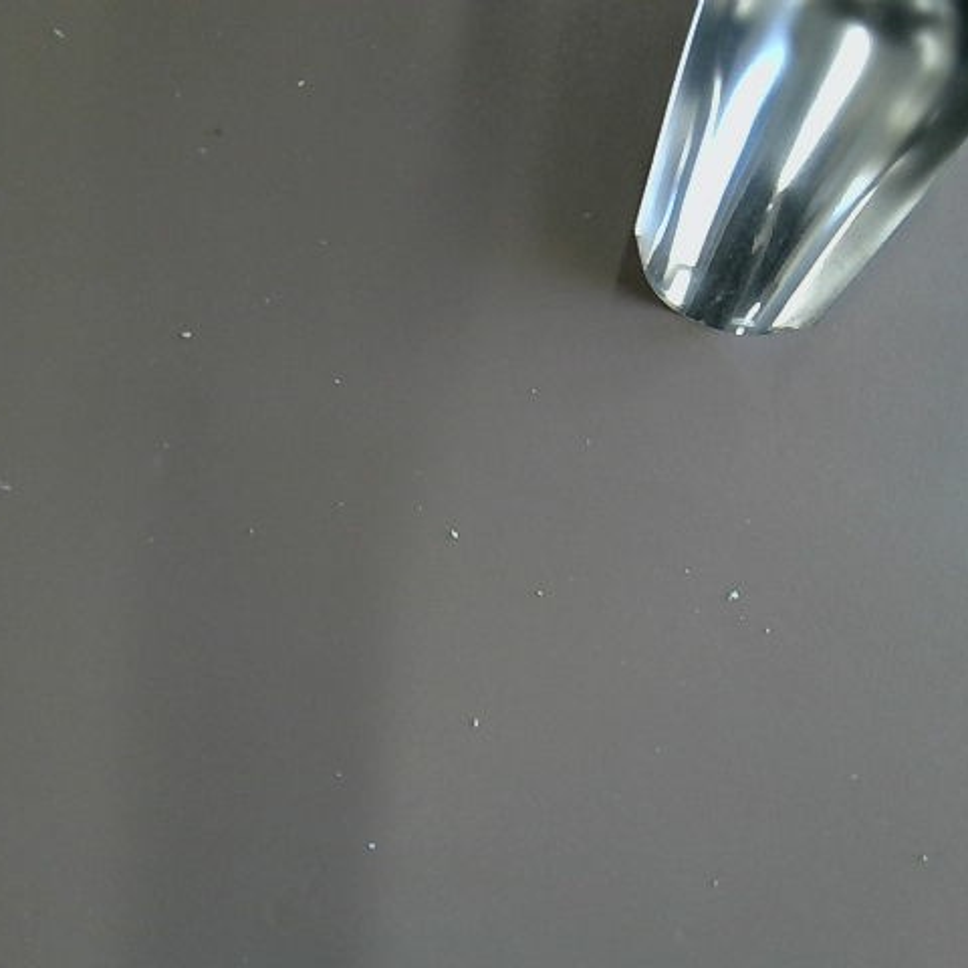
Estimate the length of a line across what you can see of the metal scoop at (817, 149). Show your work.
Actual size ≈ 8.8 cm
Edge pixels: (665, 107), (932, 181)
Apparent size = √((932 − 665)² + (181 − 107)²) = 277 px
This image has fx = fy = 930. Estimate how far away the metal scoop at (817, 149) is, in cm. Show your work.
Distance from the camera = focal length × actual size / apparent size = 930 × 8.8 / 277 = 29.5 cm
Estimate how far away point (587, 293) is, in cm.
32.7
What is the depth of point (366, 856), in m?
0.34
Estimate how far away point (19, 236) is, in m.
0.33
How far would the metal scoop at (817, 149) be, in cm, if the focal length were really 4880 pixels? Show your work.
Distance from the camera = focal length × actual size / apparent size = 4880 × 8.8 / 277 = 155.0 cm
